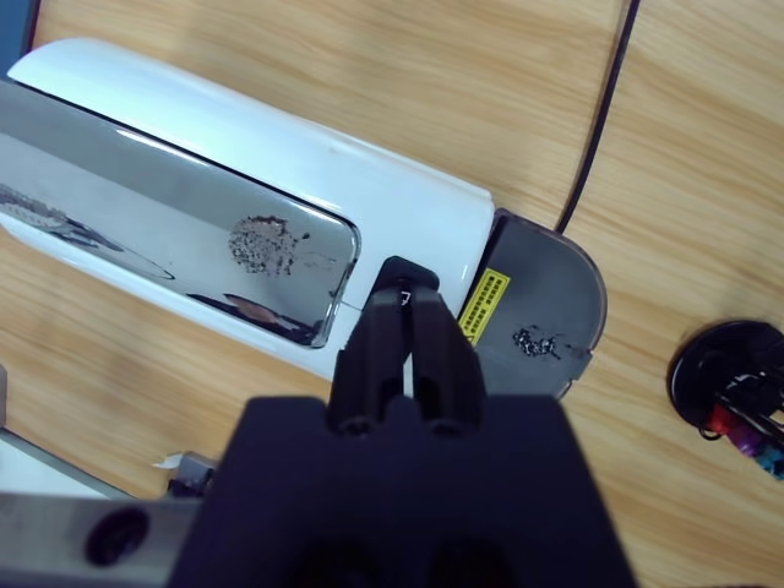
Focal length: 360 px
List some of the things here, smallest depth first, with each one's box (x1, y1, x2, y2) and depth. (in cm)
1. gray plastic object: [0, 81, 359, 348], 12.6 cm
2. gray plastic object: [475, 209, 606, 398], 17.5 cm
3. dark blue object: [668, 320, 784, 443], 31.9 cm

